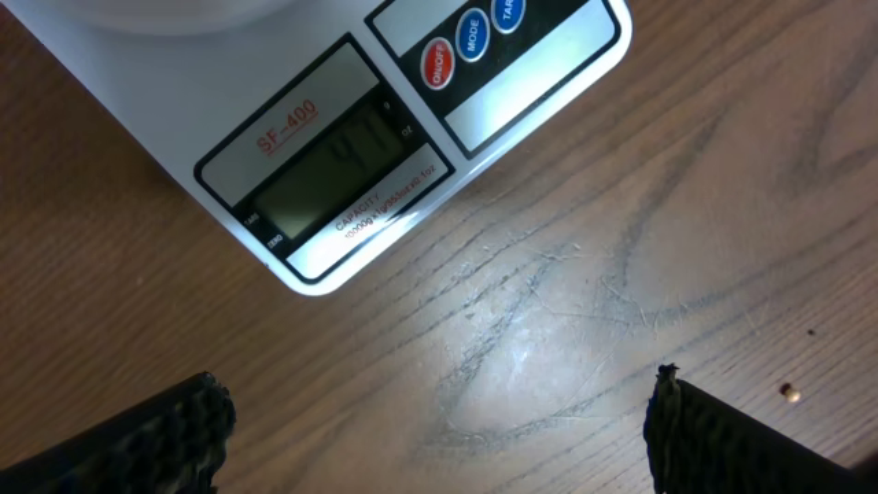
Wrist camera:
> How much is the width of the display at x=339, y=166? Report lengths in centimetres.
2.1 centimetres.
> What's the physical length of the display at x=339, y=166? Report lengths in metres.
0.051 metres.
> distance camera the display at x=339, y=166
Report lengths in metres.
0.149 metres.
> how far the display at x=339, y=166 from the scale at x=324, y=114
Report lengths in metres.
0.017 metres.
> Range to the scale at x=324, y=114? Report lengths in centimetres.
14.3 centimetres.
